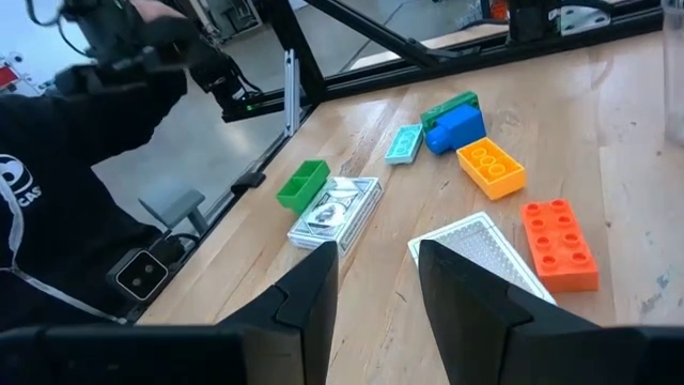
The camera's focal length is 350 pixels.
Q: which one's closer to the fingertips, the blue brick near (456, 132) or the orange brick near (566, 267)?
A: The orange brick
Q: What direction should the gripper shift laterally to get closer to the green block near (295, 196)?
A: Left
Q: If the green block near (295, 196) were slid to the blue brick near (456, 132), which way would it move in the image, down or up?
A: Up
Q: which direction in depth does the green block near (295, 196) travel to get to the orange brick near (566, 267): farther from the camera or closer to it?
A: Closer
